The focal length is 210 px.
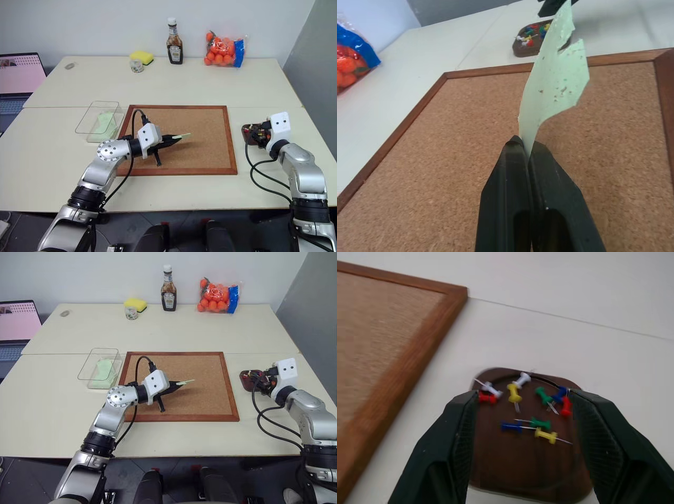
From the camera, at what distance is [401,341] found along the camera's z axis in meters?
0.171

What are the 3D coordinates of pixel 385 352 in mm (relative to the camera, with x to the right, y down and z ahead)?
(-93, -20, 162)

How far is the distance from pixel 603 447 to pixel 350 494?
0.133 metres

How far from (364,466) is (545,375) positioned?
0.141 metres

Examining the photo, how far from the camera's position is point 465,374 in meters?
0.172

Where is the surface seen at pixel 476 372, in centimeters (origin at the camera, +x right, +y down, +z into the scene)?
(-2.2, -0.5, 17.6)

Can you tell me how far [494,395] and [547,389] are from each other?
0.045 m

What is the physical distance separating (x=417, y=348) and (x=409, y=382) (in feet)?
0.100

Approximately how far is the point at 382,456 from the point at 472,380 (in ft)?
0.265

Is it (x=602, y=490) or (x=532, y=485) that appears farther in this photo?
(x=532, y=485)

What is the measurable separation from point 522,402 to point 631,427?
99mm

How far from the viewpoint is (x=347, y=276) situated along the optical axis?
22.4 centimetres

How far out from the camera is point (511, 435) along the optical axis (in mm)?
146

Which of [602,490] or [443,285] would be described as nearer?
[602,490]

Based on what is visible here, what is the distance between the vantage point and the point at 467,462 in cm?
7.5

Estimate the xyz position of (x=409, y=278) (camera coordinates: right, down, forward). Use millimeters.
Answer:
(-104, -111, 229)

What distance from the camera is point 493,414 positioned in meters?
0.152

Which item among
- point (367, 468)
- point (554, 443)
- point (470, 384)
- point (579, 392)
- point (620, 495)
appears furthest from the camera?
point (470, 384)

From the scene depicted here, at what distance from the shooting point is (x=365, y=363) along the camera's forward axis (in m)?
0.155

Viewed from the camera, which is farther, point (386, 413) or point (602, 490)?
point (386, 413)

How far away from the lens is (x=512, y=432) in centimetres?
14.7

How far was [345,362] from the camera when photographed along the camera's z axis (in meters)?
0.153

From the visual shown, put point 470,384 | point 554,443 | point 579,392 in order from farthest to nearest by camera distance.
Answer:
point 470,384 → point 554,443 → point 579,392
